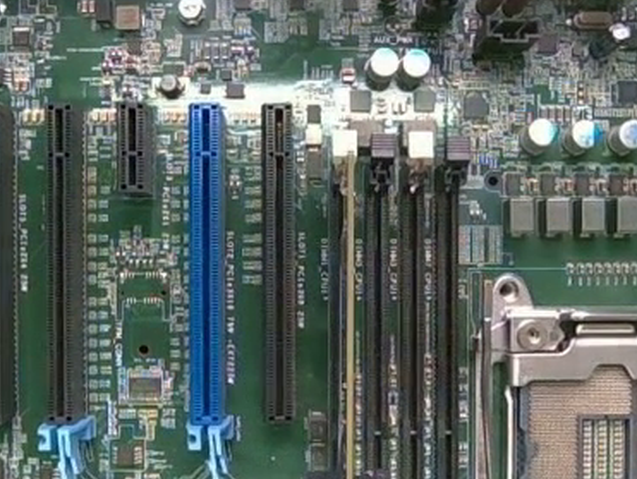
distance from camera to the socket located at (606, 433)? 7.6 inches
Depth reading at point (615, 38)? 7.6 inches
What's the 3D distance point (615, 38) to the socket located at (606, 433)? 4.4 inches
